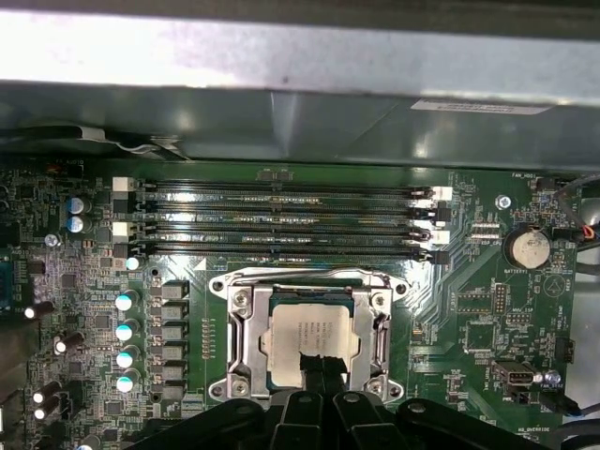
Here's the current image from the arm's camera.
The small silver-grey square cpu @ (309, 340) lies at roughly 19 centimeters from the camera.
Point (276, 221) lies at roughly 19 centimeters from the camera.
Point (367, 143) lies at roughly 14 centimeters from the camera.
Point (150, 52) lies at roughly 4 centimeters from the camera.
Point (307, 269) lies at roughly 19 centimeters from the camera.
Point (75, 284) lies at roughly 19 centimeters from the camera.
